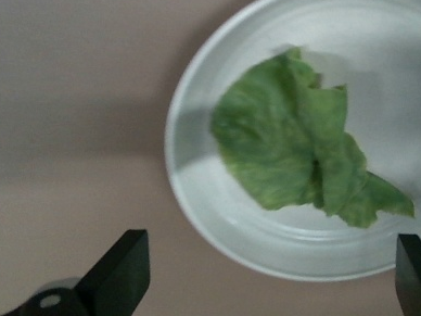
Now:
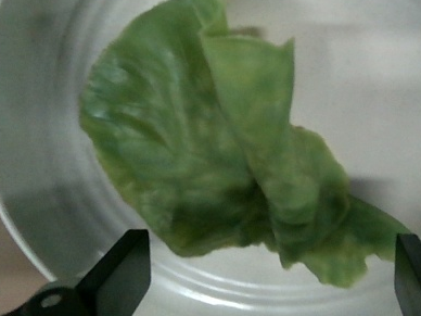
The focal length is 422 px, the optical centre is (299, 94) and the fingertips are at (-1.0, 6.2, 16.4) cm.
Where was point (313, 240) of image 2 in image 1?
[345, 199]
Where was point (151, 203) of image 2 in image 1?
[249, 176]
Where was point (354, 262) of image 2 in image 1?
[370, 213]
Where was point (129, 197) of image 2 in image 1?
[234, 172]
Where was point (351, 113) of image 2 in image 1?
[370, 121]
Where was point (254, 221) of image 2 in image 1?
[311, 187]
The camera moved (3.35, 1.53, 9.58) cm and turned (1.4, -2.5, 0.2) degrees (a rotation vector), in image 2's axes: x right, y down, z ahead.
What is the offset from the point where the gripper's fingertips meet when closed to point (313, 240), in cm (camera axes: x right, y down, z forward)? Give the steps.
Match in image 1: (345, 199)
Lens distortion: small
Corrected for the turn = (345, 199) rotated by (-1.4, 2.5, -0.2) degrees = (364, 210)
Parallax in x = 364 - 313 = 51 px
Pixels from centre = 364 - 299 = 65 px
Depth = (focal length * move right - pixels from centre * move ahead) / parallax = (422 * 3.35 - 65 * 9.58) / 51 = (1413.7 - 622.7) / 51 = 791 / 51 = 15.5 cm
Right of the camera = (x - centre x) * depth / focal length = (313 - 299) * 15.5 / 422 = 0.5 cm
Down from the camera = (y - centre y) * depth / focal length = (240 - 94) * 15.5 / 422 = 5.4 cm
From the fingertips = (right, down, depth) - fingertips = (0.5, 5.4, 15.5) - (-1.0, 6.2, 16.4) = (1.5, -0.8, -0.9) cm
Between the fingers? yes
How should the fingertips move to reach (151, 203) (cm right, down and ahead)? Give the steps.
Match in image 1: (249, 176)
Lens distortion: small
Corrected for the turn = (249, 176) rotated by (-1.4, 2.5, -0.2) degrees = (268, 187)
Parallax in x = 268 - 151 = 117 px
Pixels from centre = 268 - 299 = -31 px
Depth = (focal length * move right - pixels from centre * move ahead) / parallax = (422 * 3.35 - (-31) * 9.58) / 117 = (1413.7 - (-296.98)) / 117 = 1710.68 / 117 = 14.6 cm
Right of the camera = (x - centre x) * depth / focal length = (151 - 299) * 14.6 / 422 = -5.1 cm
Down from the camera = (y - centre y) * depth / focal length = (203 - 94) * 14.6 / 422 = 3.8 cm
From the fingertips = (right, down, depth) - fingertips = (-5.1, 3.8, 14.6) - (-1.0, 6.2, 16.4) = (-4.1, -2.4, -1.8) cm
Between the fingers? no
